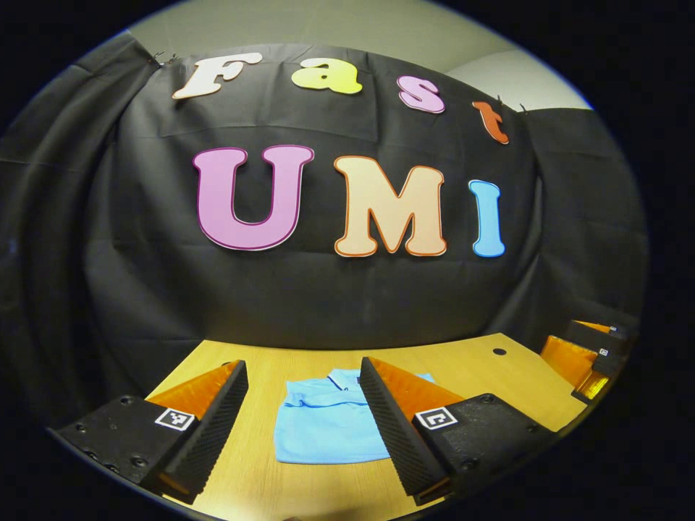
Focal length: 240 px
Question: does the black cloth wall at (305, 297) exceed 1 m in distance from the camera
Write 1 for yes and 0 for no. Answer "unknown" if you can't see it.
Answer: 0

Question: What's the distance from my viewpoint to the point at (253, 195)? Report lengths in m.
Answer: 0.517 m.

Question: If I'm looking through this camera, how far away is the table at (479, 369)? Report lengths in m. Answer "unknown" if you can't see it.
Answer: 0.506 m.

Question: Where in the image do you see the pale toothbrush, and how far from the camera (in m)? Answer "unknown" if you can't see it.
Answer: unknown

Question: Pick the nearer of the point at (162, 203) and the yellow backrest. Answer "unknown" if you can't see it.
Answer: unknown

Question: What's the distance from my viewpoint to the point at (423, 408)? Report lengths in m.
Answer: 0.079 m.

